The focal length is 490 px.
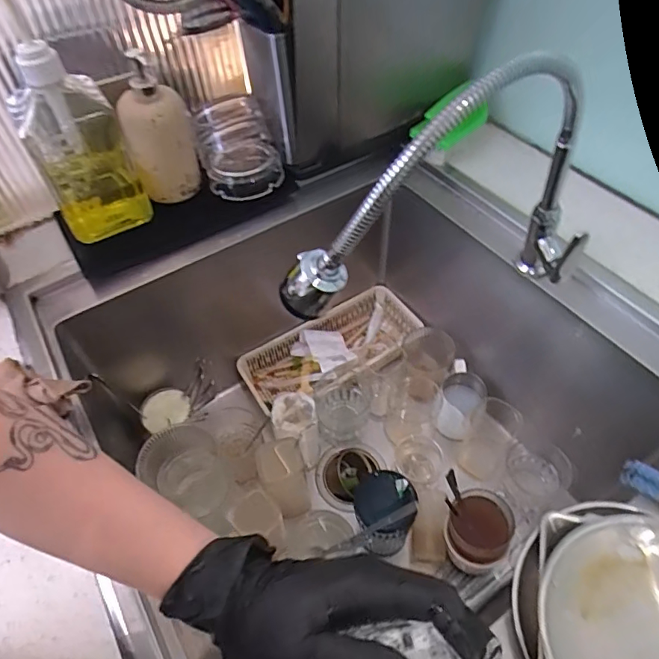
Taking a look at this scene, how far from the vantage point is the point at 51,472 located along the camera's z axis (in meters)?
0.27

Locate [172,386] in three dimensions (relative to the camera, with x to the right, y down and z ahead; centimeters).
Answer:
(-23.6, 8.6, 72.8)

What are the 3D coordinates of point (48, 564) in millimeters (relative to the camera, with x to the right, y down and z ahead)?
(-226, 189, 391)

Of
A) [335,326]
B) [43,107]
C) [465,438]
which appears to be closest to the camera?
[43,107]

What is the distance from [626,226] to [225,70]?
1.887 ft

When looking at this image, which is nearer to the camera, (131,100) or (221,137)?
(131,100)

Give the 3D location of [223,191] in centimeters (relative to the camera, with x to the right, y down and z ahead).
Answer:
(-14.3, -18.5, 65.1)

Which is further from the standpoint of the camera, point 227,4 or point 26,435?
point 227,4

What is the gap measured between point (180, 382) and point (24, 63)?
0.43 meters

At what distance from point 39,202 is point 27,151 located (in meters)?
0.08

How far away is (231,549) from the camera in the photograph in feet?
0.91

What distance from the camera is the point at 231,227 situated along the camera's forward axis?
25.64 inches

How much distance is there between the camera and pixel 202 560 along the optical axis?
0.875 ft

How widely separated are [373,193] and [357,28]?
1.079 feet

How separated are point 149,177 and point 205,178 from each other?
7.8 centimetres

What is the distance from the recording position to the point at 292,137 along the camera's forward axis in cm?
64.3

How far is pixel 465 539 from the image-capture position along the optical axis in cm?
59.5

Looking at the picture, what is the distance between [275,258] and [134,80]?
0.944 feet

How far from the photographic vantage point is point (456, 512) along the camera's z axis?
1.959ft

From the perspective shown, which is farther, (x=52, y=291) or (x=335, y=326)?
(x=335, y=326)

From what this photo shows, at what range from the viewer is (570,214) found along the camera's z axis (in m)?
0.60

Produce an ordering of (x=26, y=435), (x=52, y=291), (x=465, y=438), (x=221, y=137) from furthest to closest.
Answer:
(x=465, y=438) > (x=221, y=137) > (x=52, y=291) > (x=26, y=435)

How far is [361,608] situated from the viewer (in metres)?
0.24
